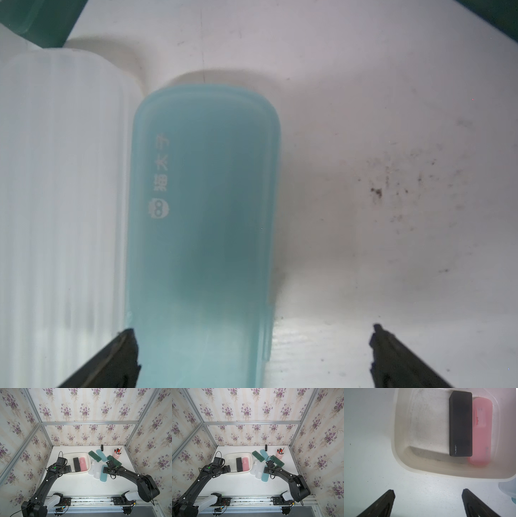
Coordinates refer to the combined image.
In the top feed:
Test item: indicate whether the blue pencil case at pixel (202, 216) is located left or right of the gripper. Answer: left
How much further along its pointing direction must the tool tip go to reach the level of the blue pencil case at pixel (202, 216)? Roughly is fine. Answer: Around 4 cm forward.
